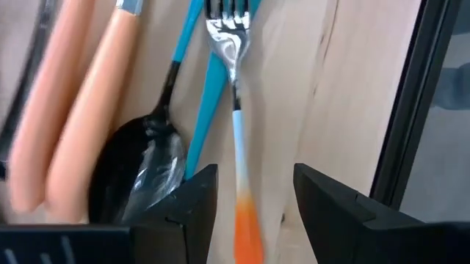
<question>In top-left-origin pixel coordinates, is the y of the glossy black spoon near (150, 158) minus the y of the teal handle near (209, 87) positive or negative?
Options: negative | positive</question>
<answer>positive</answer>
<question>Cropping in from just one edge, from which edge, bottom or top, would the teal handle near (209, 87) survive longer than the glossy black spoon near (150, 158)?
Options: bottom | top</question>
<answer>bottom</answer>
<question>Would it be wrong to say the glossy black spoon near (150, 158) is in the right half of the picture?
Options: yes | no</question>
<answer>yes</answer>
